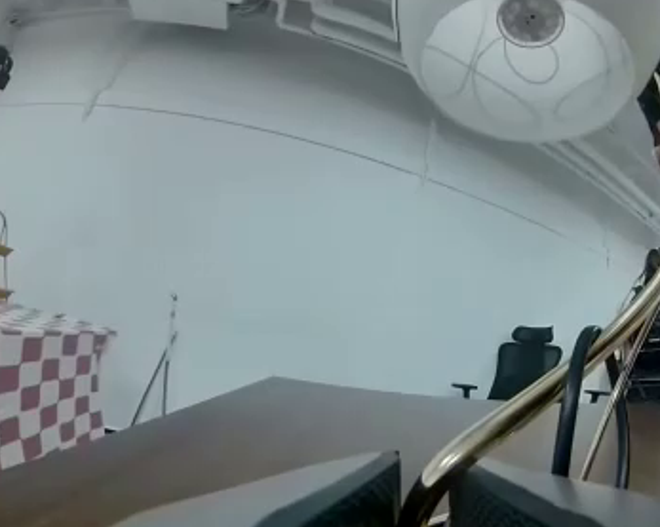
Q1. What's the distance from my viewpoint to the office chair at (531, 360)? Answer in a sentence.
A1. The camera is 5.9 feet from the office chair at (531, 360).

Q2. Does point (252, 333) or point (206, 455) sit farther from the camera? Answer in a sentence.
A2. That would be point (252, 333).

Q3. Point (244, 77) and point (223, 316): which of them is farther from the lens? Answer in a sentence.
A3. Point (244, 77) is deeper.

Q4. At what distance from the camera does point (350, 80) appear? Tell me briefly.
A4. Roughly 7.3 feet.

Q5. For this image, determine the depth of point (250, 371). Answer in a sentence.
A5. Its depth is about 5.8 feet.

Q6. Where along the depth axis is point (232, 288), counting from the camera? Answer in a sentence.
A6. Its depth is about 6.0 feet.

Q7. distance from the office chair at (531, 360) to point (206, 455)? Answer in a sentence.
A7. That's roughly 7.7 feet.

